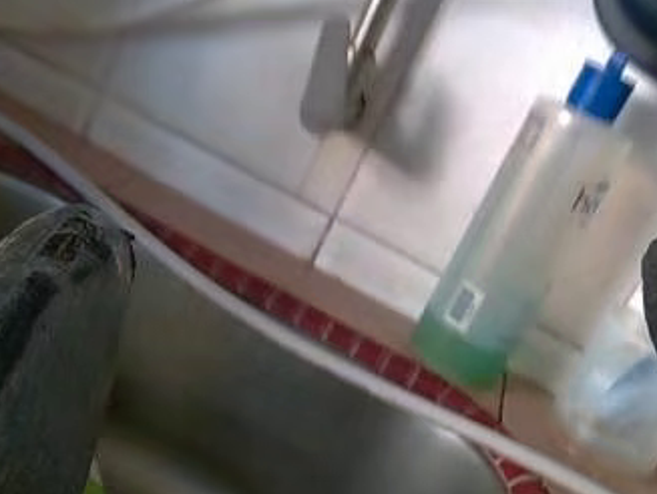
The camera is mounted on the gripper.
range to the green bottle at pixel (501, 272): 0.48 metres
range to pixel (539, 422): 0.50 metres
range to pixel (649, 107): 0.49 metres
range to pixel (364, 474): 0.48 metres
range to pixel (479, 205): 0.54 metres
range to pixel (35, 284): 0.07 metres
